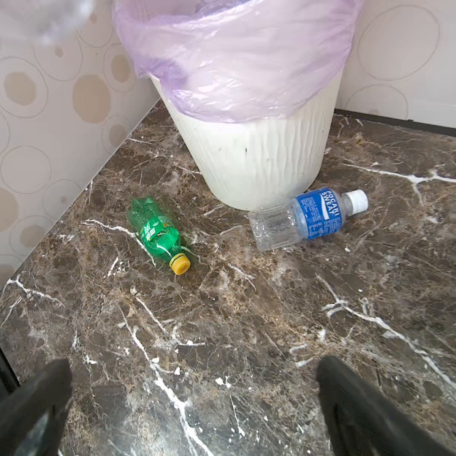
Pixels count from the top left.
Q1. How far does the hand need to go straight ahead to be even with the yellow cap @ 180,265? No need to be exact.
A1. About 0.27 m

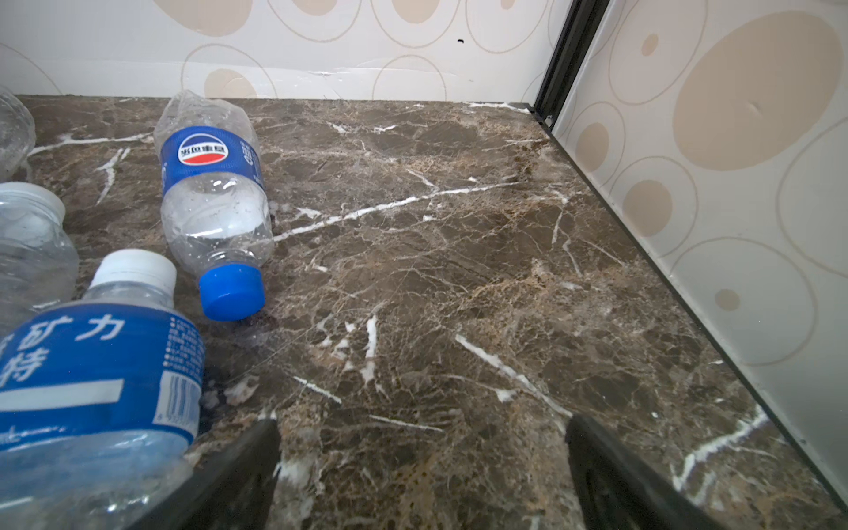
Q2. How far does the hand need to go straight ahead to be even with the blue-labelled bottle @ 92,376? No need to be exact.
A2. About 0.01 m

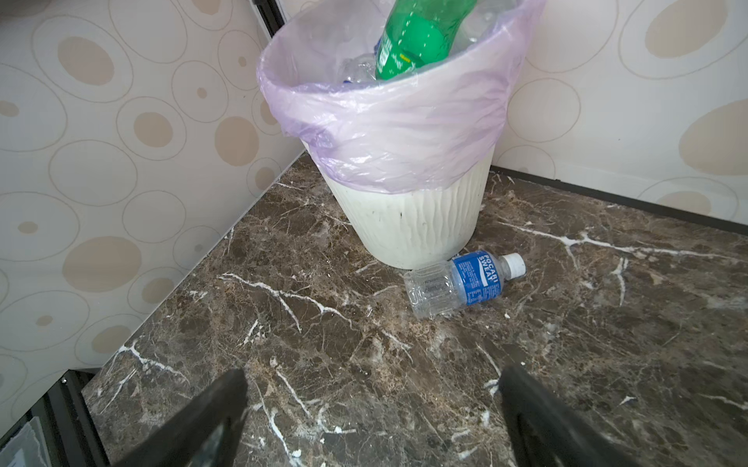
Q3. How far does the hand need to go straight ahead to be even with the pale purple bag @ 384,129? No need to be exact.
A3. About 0.15 m

